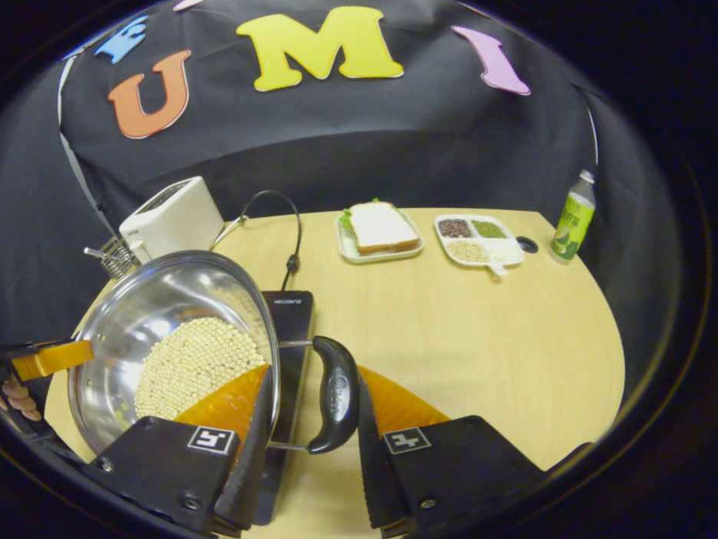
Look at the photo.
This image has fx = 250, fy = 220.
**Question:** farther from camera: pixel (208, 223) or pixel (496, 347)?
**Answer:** pixel (208, 223)

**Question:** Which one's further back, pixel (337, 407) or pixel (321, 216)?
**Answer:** pixel (321, 216)

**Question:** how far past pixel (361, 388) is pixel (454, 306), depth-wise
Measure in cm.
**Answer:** 22.3 cm

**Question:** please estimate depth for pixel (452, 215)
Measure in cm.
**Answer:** 49.3 cm

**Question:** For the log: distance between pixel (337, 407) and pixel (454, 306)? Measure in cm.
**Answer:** 27.8 cm

